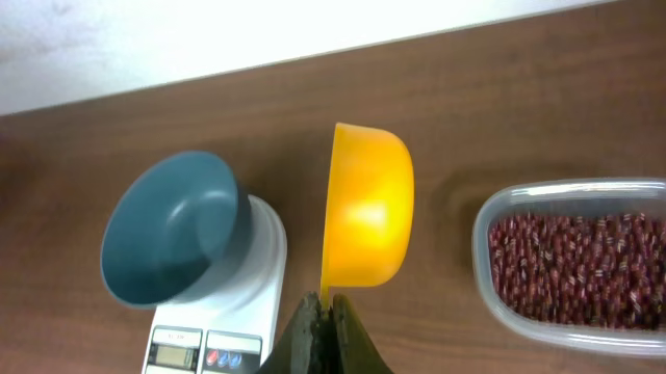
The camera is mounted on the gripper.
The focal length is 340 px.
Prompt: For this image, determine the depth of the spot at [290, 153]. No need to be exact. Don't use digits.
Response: forty-seven centimetres

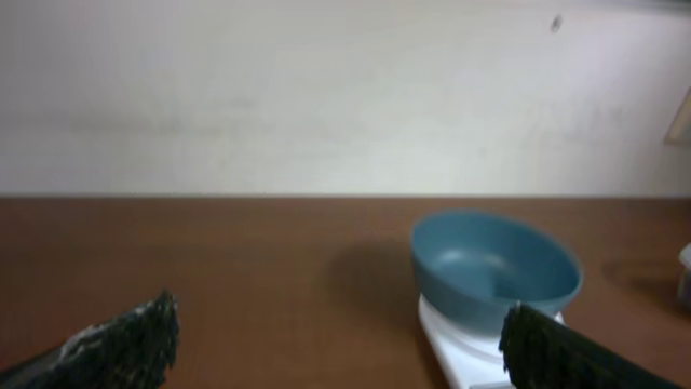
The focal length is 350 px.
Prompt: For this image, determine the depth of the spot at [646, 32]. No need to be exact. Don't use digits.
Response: sixty-three centimetres

